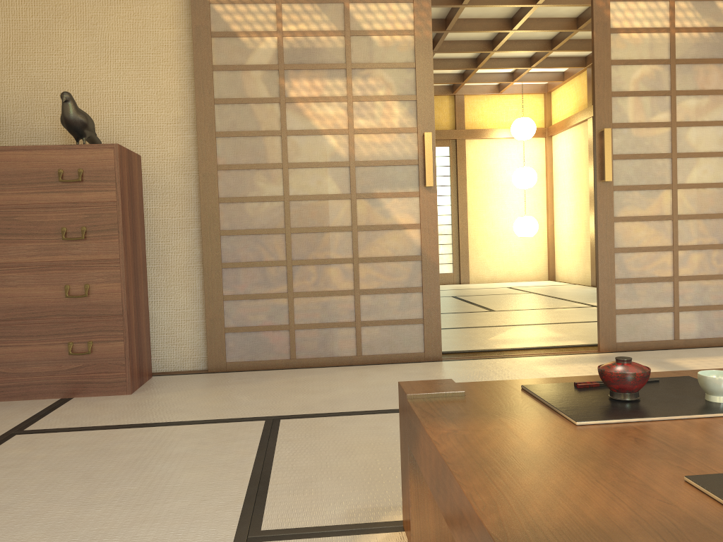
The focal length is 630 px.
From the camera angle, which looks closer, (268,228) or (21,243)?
(21,243)

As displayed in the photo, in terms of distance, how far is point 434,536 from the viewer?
1.38 metres

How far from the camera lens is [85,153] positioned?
2922mm

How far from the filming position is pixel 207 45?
3410 mm

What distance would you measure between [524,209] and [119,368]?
783cm

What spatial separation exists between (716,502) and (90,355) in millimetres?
2783

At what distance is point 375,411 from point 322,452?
52cm

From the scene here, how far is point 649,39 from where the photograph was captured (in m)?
3.62

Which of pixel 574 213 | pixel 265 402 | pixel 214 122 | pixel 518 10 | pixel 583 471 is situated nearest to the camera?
pixel 583 471

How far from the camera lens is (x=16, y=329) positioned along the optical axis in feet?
9.61

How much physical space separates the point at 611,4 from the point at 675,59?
0.49 meters

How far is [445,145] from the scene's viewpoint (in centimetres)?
959

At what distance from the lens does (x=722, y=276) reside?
370 cm

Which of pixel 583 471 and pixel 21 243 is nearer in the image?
pixel 583 471

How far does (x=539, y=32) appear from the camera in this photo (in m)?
7.19

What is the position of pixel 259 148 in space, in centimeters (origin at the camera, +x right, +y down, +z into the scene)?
(-56, -68, 347)

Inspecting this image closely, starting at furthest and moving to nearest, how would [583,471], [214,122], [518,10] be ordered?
[518,10], [214,122], [583,471]

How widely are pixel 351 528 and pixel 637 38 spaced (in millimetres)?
3302

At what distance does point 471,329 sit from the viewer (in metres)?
4.76

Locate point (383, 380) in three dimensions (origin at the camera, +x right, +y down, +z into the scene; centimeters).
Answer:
(11, 54, 311)

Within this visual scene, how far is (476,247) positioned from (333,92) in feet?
21.5

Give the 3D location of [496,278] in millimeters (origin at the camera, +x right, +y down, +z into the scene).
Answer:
(2106, 115, 9752)

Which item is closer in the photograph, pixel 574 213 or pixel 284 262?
pixel 284 262
